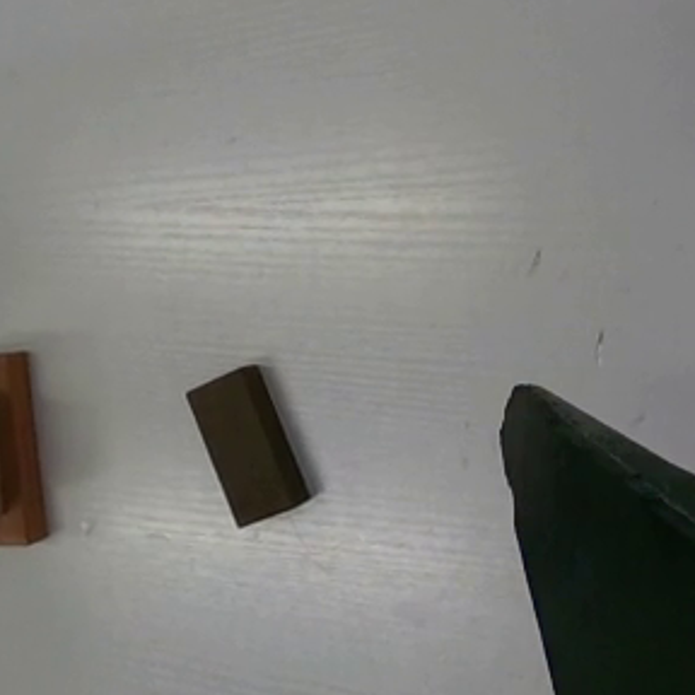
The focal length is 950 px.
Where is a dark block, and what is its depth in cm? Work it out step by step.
Pixel: (257, 469)
Endpoints: (222, 378), (274, 513)
Apparent span = √((274 − 222)² + (513 − 378)²) = 145 px
Real span ≈ 5.8 cm
Distance = focal length × real span / apparent span = 950 × 5.8 / 145 = 38.0 cm
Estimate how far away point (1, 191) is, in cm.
45.6
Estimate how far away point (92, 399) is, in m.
0.434
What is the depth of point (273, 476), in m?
0.378
